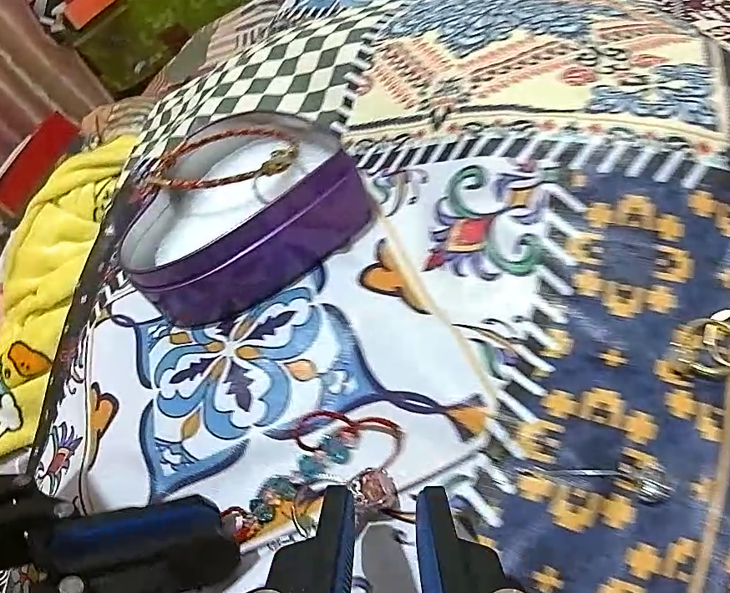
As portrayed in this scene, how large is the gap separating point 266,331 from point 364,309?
37mm

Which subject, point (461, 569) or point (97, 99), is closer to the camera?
point (461, 569)

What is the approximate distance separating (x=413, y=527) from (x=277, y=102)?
23.8 cm

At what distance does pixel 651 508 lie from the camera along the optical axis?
114mm

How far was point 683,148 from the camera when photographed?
15.2 cm

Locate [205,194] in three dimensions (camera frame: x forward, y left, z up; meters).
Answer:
(0.223, 0.072, 0.048)

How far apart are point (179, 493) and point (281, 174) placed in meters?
0.13

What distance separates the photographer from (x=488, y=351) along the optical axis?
0.518 feet

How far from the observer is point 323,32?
284 mm

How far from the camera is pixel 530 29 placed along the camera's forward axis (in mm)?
213

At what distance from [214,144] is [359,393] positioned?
0.490ft

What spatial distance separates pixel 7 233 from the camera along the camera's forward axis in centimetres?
148.3

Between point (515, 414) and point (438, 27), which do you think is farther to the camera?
point (438, 27)

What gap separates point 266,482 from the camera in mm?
153

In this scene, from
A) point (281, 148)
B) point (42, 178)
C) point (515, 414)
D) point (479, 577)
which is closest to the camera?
point (479, 577)

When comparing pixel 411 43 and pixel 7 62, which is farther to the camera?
pixel 7 62

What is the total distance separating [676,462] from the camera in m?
0.12

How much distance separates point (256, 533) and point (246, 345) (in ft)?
0.22

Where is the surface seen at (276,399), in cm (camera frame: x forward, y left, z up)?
(16.8, 3.0, -3.4)

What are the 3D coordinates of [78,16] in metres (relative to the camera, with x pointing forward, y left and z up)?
(1.226, 0.855, 0.891)

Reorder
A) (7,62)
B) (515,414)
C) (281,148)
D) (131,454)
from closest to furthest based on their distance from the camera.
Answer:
(515,414), (131,454), (281,148), (7,62)

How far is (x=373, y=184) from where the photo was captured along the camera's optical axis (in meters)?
0.22

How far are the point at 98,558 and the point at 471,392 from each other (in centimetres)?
11.6
